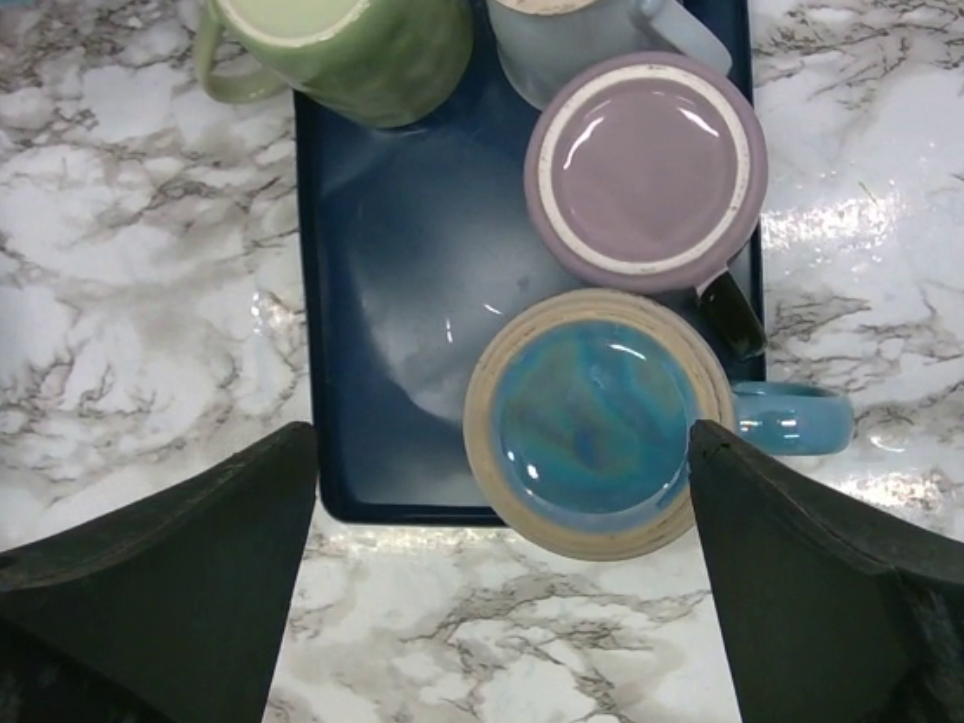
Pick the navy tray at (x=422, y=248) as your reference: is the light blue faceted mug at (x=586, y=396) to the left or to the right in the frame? right
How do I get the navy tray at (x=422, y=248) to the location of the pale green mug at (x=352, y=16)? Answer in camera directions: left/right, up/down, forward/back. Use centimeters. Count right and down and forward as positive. -1.1, -7.0, -9.1
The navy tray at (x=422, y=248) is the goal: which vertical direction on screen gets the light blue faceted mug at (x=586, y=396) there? up
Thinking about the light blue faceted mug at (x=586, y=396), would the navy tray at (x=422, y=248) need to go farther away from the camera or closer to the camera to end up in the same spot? closer
